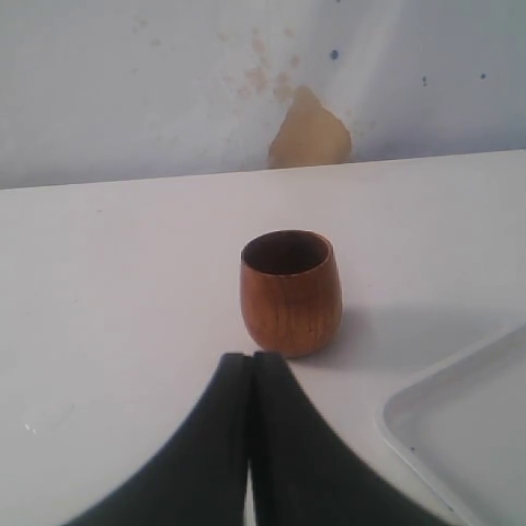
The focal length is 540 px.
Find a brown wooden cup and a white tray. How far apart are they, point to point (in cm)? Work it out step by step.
Brown wooden cup: pixel (290, 289), depth ≈ 35.9 cm
White tray: pixel (507, 429), depth ≈ 32.0 cm
Offset in the image plane ≈ 14.6 cm
Depth offset = 35.9 - 32.0 = 3.9 cm
Distance = sqrt(offset in the image plane^2 + depth offset^2) = sqrt(14.6^2 + 3.9^2) = 15.1 cm
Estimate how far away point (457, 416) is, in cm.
33.2
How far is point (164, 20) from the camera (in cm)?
64.9
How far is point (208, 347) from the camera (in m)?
0.42
